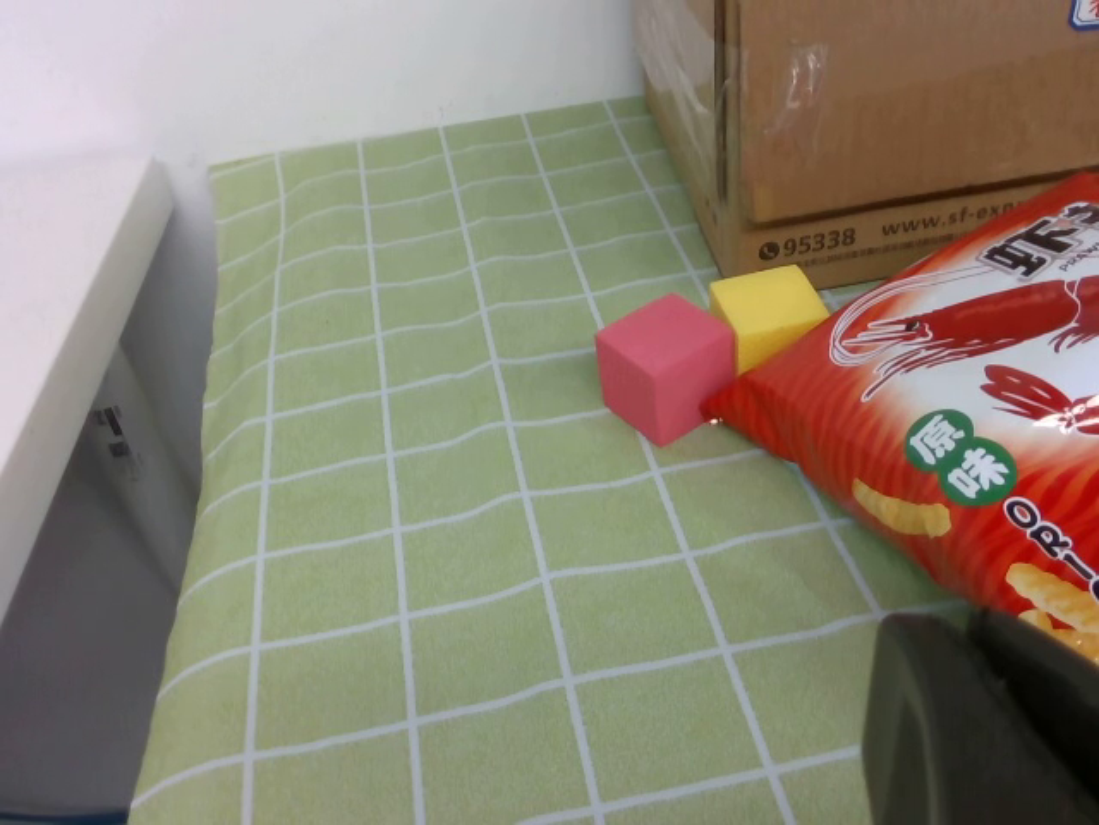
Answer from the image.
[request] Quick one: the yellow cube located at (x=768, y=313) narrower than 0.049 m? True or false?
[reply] True
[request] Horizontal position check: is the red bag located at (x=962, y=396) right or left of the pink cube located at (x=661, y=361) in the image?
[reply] Right
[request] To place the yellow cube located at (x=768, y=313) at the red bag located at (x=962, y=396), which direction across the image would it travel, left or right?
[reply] Right
